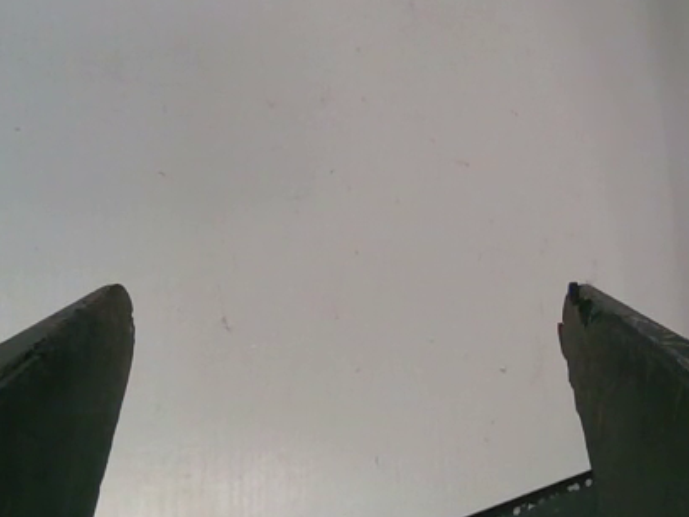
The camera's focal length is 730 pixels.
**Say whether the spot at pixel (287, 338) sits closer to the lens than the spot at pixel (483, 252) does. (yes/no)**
Yes

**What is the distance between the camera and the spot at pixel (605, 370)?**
12.4 centimetres

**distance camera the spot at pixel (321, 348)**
31.9 centimetres

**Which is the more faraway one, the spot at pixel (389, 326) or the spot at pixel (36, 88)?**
The spot at pixel (389, 326)

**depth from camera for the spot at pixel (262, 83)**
30.3 centimetres

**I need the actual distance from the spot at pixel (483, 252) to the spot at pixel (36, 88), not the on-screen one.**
23.5 centimetres

